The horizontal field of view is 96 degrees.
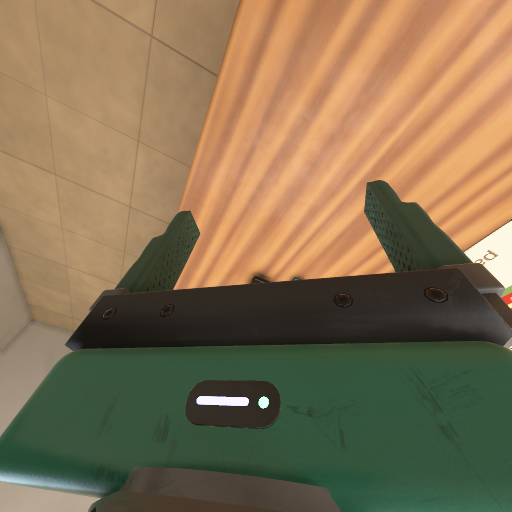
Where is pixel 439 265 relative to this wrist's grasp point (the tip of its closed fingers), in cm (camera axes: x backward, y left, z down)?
(7.4, -4.9, 3.3)

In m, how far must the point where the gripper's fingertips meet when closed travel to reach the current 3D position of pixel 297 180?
0.264

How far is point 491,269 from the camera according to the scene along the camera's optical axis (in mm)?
462

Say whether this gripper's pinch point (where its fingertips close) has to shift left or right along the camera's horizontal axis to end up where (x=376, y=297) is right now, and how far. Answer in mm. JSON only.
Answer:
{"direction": "right", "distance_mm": 18}

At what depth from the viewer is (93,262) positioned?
1.678 m

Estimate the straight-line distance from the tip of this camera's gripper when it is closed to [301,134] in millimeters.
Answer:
252

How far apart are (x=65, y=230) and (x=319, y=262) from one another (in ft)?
5.659

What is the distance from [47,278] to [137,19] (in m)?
1.943

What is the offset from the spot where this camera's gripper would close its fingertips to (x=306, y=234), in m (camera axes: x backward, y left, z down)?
(-0.307, -0.089, -0.013)

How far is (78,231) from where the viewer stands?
4.905ft

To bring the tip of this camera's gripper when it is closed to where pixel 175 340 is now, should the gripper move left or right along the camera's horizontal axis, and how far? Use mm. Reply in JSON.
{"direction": "left", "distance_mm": 33}

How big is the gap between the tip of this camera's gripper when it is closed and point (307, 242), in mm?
333

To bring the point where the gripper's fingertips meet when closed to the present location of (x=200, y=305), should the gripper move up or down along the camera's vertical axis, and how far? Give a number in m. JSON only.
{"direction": "down", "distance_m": 0.044}

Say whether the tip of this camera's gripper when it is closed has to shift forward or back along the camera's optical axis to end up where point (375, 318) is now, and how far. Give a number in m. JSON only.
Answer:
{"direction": "back", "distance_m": 0.097}

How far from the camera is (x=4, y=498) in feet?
5.216

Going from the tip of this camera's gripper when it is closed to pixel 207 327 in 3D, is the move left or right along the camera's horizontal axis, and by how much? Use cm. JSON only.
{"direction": "left", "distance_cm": 2.5}

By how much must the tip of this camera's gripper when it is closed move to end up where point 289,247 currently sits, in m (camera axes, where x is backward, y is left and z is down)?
(-0.332, -0.059, 0.012)

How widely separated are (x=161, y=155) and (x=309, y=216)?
0.987m

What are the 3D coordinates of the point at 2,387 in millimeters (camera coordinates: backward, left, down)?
(-1928, 2144, 1112)

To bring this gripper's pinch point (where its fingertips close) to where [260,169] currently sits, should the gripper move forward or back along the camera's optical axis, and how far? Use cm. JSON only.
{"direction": "forward", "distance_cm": 23.2}
